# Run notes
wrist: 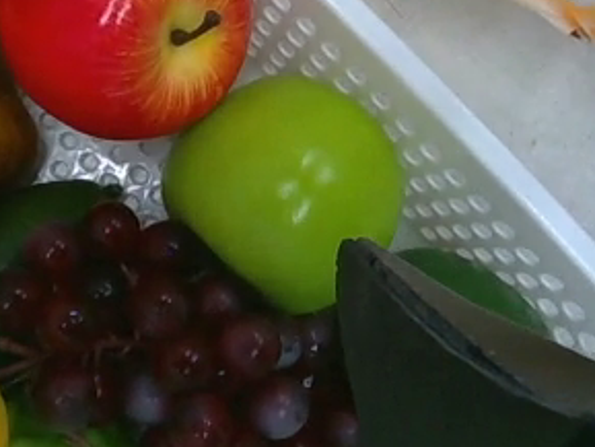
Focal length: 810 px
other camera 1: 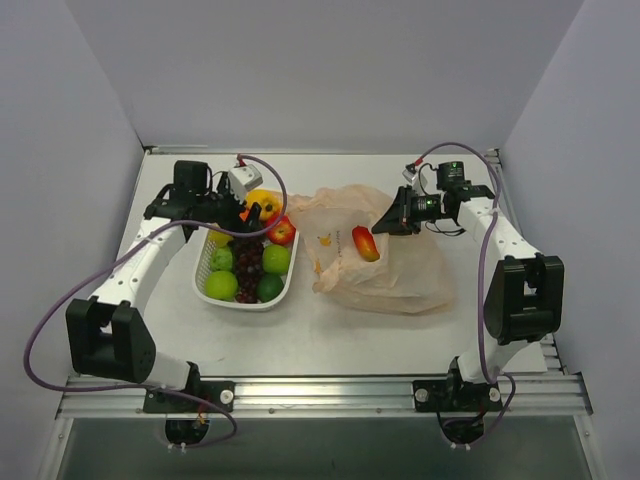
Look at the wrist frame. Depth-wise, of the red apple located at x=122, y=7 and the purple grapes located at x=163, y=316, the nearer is the red apple.
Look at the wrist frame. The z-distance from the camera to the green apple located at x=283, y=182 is 25.3 cm.
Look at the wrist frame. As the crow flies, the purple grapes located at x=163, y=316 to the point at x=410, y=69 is 10.7 cm.
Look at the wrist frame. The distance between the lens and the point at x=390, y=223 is 27.5 cm.
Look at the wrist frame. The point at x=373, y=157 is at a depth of 26.6 cm.
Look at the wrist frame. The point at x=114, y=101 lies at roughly 23.1 cm from the camera.
